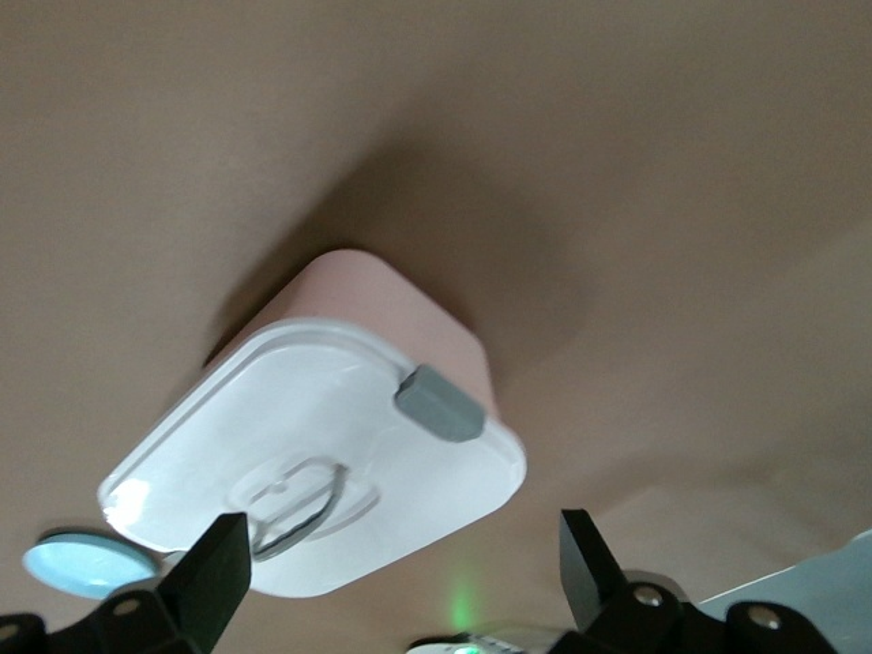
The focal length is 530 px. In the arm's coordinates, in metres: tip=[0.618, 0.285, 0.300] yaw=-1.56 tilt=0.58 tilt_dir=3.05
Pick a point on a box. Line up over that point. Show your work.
Box: at (341, 395)
Going straight down, the gripper lands at: (443, 152)
Error right in the image ≈ -0.060 m
Error up in the image ≈ -0.099 m
Image right, in the arm's axes = (cos(yaw), sin(yaw)) = (cos(-1.56), sin(-1.56)) = (0.011, -1.000)
Image up, in the arm's axes = (-sin(yaw), cos(yaw)) = (1.000, 0.011)
Move = error right × image right + error up × image up = -0.060 × (0.011, -1.000) + (-0.099) × (1.000, 0.011) = (-0.100, 0.059) m
Target = tip + move = (0.618, 0.285) + (-0.100, 0.059) = (0.518, 0.344) m
Distance to move = √((-0.100)² + 0.059²) = 0.116 m
Already lined up (within 0.02 m)? 0.116 ≥ 0.02, so no
